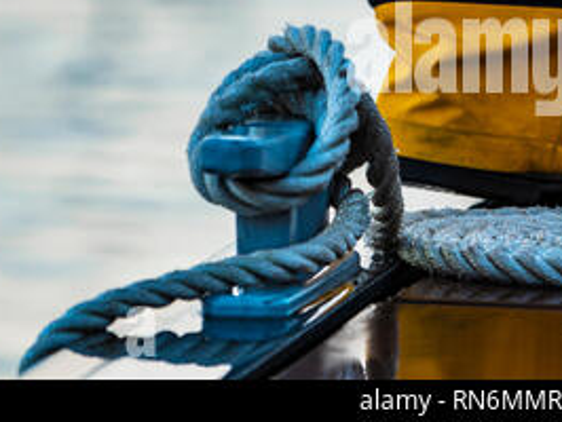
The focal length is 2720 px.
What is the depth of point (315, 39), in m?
2.306
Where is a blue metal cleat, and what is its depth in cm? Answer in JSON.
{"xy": [271, 226], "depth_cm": 225.5}
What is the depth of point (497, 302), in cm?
232.1
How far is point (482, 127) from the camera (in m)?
2.641
